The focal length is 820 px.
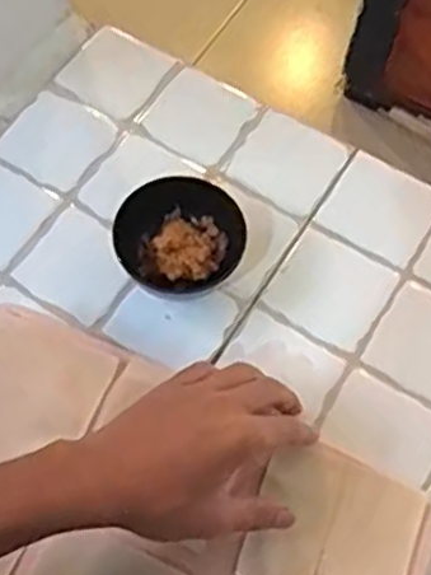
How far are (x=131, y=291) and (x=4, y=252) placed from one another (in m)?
0.103

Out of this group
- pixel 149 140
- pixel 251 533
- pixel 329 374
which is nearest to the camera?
pixel 251 533

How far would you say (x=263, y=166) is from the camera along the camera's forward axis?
0.656 m

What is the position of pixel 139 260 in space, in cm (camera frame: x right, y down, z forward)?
(-5.5, -2.0, 58.8)

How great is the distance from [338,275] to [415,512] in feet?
0.593

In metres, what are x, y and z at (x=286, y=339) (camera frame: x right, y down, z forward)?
(0.051, 0.037, 0.587)

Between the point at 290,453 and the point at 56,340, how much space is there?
18.0 cm

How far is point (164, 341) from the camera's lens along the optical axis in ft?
1.923

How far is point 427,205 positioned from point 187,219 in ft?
0.628

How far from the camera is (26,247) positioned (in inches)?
24.09

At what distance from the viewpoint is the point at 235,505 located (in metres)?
0.467

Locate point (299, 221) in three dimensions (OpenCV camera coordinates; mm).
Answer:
(64, -50, 633)

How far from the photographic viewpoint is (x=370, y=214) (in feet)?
2.096

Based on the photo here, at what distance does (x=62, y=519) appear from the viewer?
419 mm

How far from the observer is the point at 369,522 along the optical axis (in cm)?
52.4

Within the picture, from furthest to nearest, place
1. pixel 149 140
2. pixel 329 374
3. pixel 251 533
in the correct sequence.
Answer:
pixel 149 140 > pixel 329 374 > pixel 251 533

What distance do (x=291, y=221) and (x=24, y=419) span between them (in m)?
0.251

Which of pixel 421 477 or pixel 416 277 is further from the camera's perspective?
pixel 416 277

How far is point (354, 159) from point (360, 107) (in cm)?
119.8

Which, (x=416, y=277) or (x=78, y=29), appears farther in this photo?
(x=78, y=29)

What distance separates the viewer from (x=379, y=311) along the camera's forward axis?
1.979 ft

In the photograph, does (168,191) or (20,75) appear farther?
(20,75)

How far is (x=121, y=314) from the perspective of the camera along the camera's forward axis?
590 millimetres
